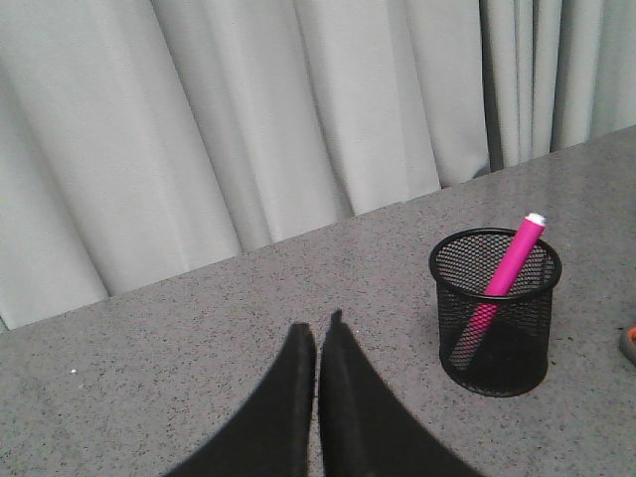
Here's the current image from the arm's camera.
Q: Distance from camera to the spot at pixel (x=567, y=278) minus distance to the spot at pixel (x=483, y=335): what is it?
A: The front-to-back separation from the spot at pixel (x=483, y=335) back to the spot at pixel (x=567, y=278) is 125 mm.
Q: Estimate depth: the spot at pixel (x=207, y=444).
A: Measured from the camera, the spot at pixel (x=207, y=444) is 66 mm away.
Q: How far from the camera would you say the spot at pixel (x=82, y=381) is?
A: The distance between the lens and the spot at pixel (x=82, y=381) is 456 mm.
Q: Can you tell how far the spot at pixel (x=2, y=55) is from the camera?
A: Measured from the camera, the spot at pixel (x=2, y=55) is 469 mm away.
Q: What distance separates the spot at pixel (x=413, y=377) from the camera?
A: The estimated depth of the spot at pixel (x=413, y=377) from the camera is 396 mm.
